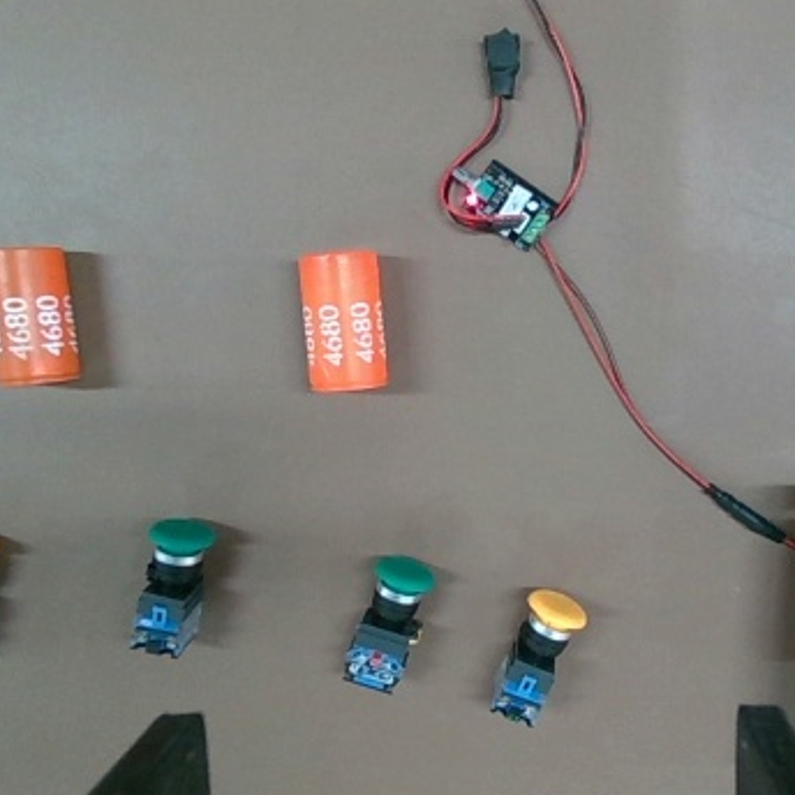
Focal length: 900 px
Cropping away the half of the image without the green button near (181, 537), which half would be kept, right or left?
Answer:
left
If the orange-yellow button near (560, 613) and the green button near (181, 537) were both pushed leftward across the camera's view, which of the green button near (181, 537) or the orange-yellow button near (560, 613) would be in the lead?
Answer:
the green button
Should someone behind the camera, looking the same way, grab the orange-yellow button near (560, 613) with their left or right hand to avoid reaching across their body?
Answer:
right
